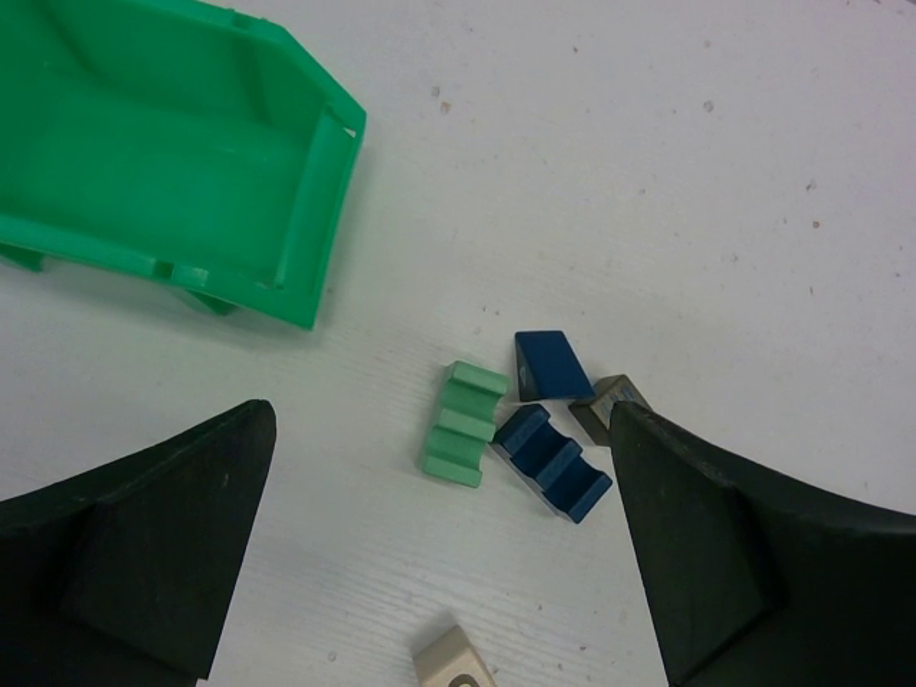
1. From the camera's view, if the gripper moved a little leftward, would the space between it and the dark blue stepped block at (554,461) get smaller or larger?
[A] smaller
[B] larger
B
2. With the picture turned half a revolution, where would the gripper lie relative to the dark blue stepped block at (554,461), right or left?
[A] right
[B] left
A
